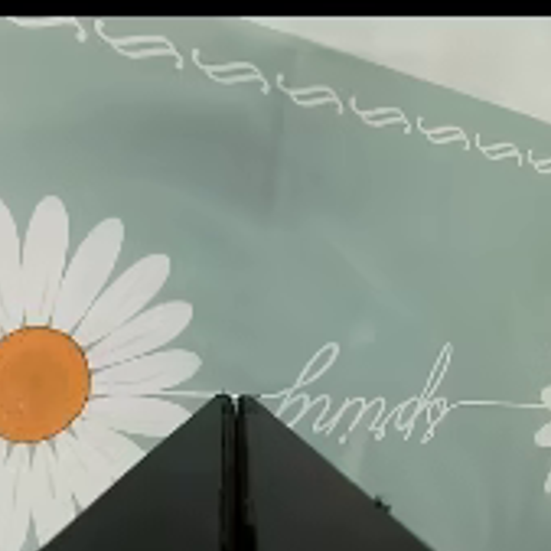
The distance from the camera to the spot at column 70, row 216 is 24.7 centimetres.
From the lens, the spot at column 226, row 233 is about 28.1 centimetres away.
The spot at column 484, row 213 lies at roughly 35.4 centimetres from the camera.
Going straight from the spot at column 477, row 523 to the spot at column 484, row 213 covers 14.7 centimetres.
In the real scene, the spot at column 86, row 216 and the spot at column 500, row 262 are separated by 19.9 centimetres, point to point.
A string stretched from the spot at column 70, row 216 to the spot at column 334, row 288 would measure 11.1 centimetres.
The estimated depth of the spot at column 86, row 216 from the camera is 25.1 centimetres.
